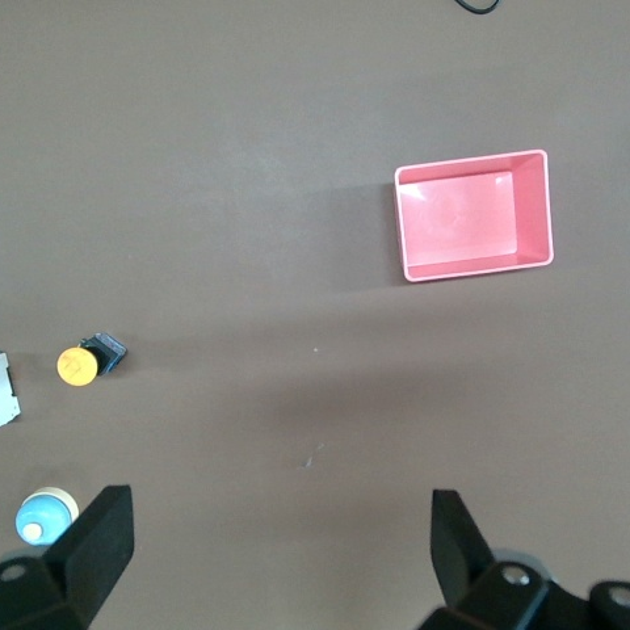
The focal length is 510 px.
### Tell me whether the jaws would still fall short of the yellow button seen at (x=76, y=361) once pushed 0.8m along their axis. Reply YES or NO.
NO

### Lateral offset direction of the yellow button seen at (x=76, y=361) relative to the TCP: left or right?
Left, judging by the image.

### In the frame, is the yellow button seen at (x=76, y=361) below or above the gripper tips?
In the frame, the yellow button seen at (x=76, y=361) is above the gripper tips.

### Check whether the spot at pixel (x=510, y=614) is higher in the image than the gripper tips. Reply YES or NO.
NO.

